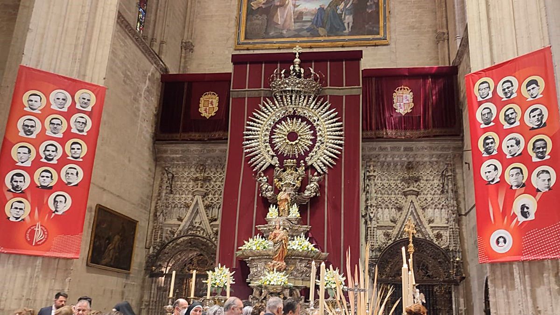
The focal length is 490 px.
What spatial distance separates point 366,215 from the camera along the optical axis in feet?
40.5

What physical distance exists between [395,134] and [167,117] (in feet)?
20.1

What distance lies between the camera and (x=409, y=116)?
40.8ft

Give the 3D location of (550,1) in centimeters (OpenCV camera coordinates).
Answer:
(397, -228, 718)

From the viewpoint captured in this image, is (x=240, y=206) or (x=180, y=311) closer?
(x=180, y=311)

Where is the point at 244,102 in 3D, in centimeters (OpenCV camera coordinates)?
(-87, -133, 1196)

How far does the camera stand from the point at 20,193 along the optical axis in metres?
7.40

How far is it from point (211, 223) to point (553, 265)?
8.45 metres

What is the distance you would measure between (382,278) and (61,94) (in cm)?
821

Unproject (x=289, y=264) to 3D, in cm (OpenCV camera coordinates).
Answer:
(19, 212, 967)

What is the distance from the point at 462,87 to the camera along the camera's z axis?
1202 cm

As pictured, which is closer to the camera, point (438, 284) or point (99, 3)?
point (99, 3)

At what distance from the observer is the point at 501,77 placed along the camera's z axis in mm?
7164

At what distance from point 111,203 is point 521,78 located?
8.59 meters

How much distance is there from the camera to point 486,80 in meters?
7.32

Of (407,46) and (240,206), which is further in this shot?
(407,46)

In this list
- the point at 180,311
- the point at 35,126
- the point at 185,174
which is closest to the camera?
the point at 180,311

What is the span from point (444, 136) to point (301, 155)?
12.1 feet

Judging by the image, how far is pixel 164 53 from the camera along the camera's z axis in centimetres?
1391

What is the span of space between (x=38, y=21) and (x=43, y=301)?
177 inches

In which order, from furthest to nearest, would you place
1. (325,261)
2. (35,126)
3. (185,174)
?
(185,174)
(325,261)
(35,126)

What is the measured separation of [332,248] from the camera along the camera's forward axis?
34.5 feet

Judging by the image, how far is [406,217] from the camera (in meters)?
12.1
